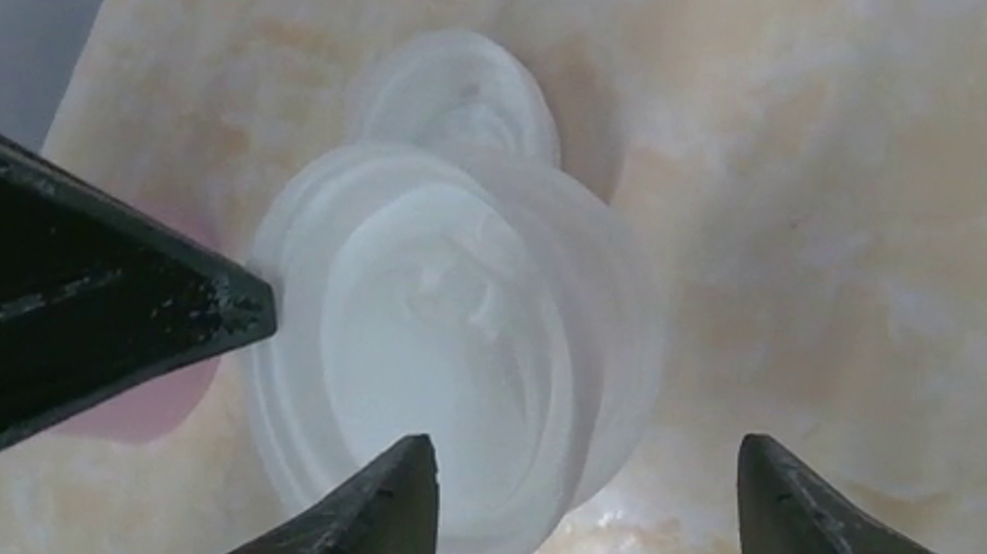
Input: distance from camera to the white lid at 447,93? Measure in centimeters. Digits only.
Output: 35.6
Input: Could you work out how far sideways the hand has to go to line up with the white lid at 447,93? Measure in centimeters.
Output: 5.8 left
